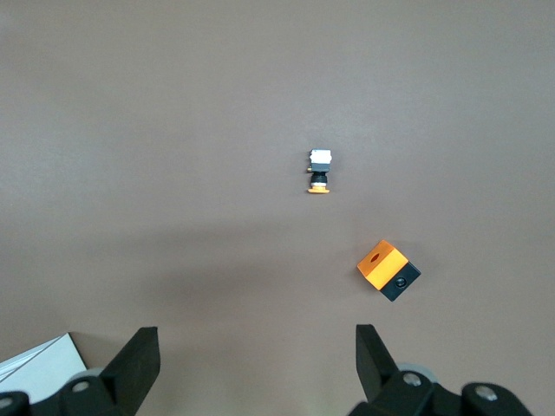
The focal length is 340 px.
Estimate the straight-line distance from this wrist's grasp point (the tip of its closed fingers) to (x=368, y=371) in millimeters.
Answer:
56

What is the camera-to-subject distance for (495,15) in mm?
578

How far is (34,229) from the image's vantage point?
2.116ft

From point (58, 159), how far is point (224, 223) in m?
0.335

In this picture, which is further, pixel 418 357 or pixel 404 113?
pixel 418 357

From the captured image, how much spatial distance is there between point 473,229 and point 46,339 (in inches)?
34.16

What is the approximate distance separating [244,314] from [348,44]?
0.536 metres

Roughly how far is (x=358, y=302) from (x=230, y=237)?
279mm

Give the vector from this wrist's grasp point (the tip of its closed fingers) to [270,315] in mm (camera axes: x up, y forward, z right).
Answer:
(-148, 494, -8)

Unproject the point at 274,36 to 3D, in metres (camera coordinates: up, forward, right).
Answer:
(0.306, 0.591, -0.009)

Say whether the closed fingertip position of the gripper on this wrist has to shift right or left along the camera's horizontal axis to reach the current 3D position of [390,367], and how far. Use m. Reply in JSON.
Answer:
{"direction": "right", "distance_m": 0.049}

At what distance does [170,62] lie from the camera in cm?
60.1

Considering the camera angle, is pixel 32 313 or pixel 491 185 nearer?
pixel 491 185

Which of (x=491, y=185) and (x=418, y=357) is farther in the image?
(x=418, y=357)

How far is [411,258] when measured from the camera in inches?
25.06

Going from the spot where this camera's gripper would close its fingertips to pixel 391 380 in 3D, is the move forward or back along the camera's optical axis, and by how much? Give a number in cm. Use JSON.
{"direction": "back", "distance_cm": 5.3}

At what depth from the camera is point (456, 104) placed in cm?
59.8

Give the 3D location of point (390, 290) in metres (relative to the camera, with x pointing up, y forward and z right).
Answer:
(-0.138, 0.568, 0.188)

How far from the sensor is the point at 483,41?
22.97 inches

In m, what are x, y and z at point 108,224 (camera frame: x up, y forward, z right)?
(-0.030, 0.641, -0.328)

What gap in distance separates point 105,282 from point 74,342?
148 millimetres

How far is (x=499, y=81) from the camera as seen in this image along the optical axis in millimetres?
591

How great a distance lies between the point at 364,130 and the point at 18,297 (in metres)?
0.749

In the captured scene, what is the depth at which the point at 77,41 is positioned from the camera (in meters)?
0.599

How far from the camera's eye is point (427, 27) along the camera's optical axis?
583 millimetres
